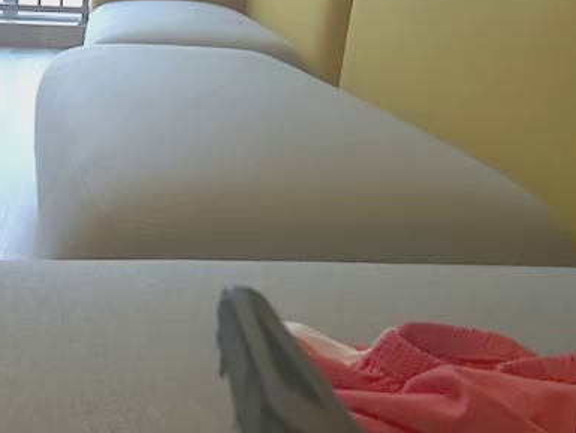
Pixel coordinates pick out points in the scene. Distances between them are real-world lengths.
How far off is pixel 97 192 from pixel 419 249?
1.154ft

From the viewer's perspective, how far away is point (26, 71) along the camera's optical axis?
320.0 centimetres

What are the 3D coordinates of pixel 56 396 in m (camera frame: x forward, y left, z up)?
(0.362, 0.117, -0.093)

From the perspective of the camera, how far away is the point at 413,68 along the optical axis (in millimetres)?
1481

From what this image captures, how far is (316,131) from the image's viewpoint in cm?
110.2

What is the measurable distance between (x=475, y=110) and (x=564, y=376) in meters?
0.900

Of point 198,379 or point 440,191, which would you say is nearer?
point 198,379

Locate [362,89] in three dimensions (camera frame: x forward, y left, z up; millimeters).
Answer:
(1740, -153, 280)

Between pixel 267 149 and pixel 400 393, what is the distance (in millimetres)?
671

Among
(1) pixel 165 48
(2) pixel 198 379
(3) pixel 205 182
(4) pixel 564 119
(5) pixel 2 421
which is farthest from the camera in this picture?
(1) pixel 165 48

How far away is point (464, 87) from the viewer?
1.280 m

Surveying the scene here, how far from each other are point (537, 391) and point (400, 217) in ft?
1.720

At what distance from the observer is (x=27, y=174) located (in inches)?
75.35

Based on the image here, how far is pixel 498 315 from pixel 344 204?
331 millimetres

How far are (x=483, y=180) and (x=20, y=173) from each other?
1318 millimetres

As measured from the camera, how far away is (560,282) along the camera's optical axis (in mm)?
617

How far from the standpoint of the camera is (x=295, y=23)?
2.234m

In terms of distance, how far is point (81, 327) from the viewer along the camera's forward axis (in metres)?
0.437

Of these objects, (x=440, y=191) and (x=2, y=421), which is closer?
(x=2, y=421)

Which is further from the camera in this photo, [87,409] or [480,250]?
[480,250]

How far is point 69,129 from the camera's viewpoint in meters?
1.043

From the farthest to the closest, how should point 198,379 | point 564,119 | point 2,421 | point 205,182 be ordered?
1. point 564,119
2. point 205,182
3. point 198,379
4. point 2,421

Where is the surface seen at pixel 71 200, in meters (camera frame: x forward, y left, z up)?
(0.832, 0.249, 0.021)
